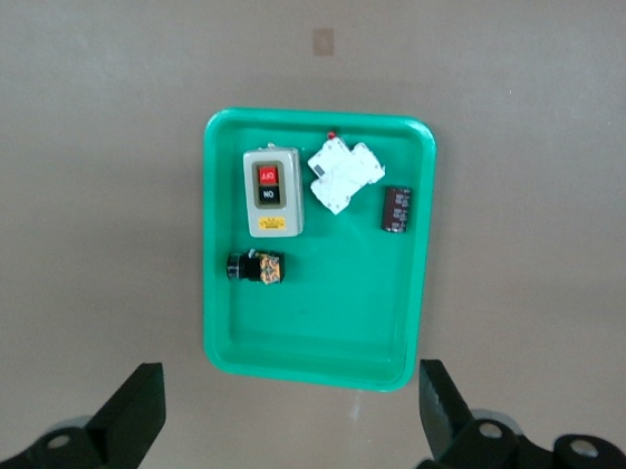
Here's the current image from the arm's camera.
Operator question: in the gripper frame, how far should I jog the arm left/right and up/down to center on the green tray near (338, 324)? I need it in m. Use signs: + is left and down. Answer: (-0.031, 0.122)
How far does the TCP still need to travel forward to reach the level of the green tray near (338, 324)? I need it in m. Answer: 0.376
